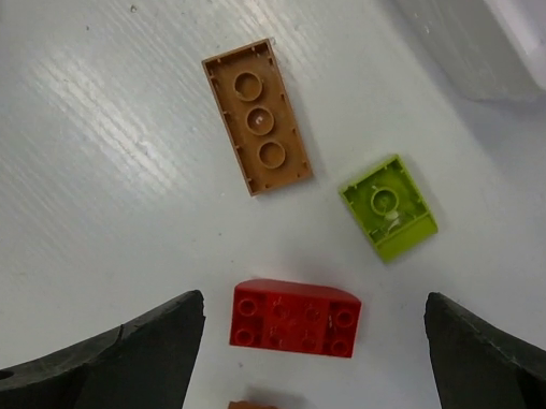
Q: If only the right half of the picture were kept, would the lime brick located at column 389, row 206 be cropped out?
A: No
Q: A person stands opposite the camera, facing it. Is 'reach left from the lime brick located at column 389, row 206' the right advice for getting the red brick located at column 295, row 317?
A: No
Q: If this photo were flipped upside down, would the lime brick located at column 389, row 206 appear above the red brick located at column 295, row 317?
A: No
